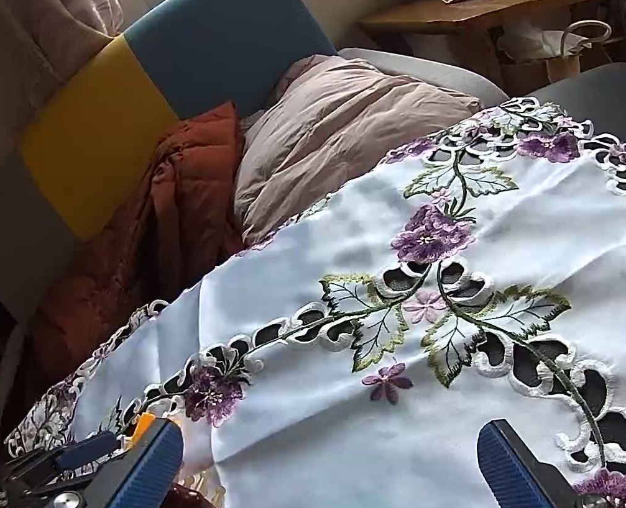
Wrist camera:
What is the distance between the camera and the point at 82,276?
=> approx. 707 millimetres
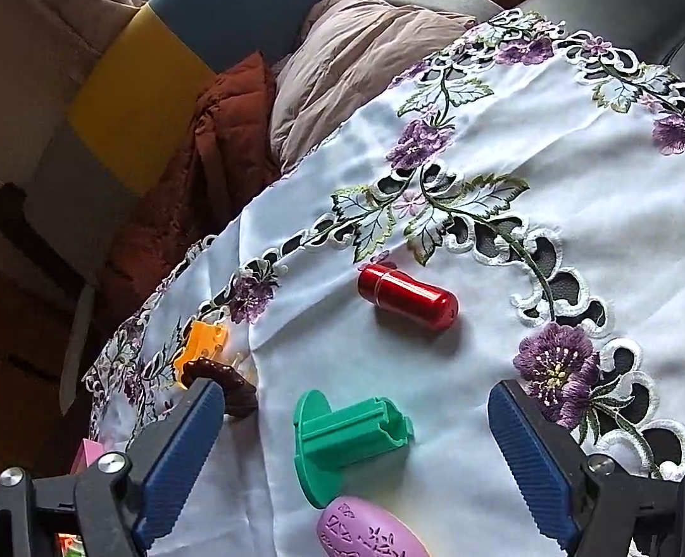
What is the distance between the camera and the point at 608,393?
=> approx. 146 millimetres
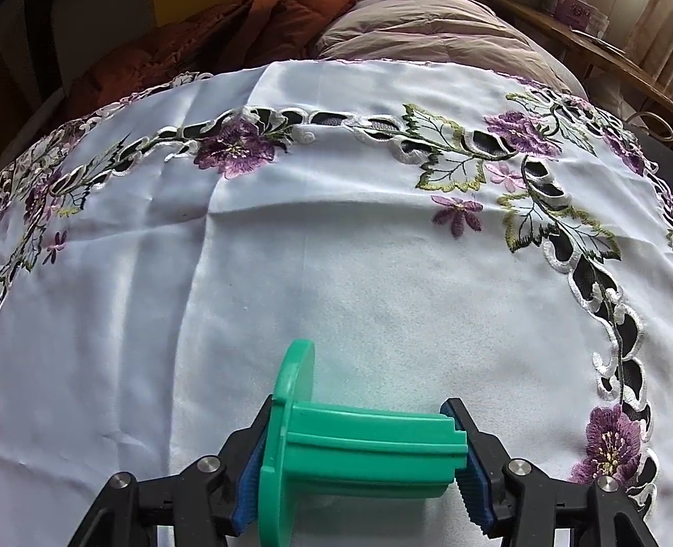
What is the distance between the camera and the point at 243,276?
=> approx. 146 millimetres
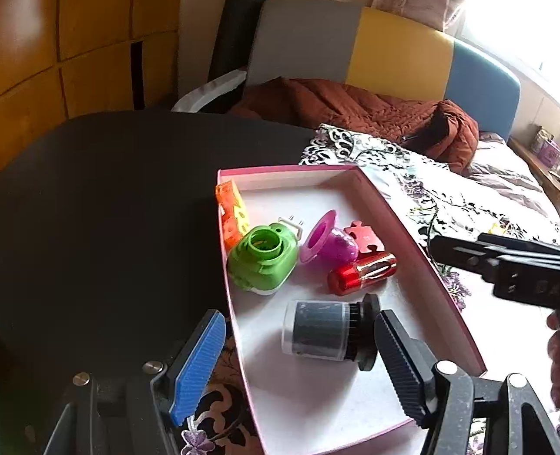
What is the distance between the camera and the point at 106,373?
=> approx. 161 millimetres
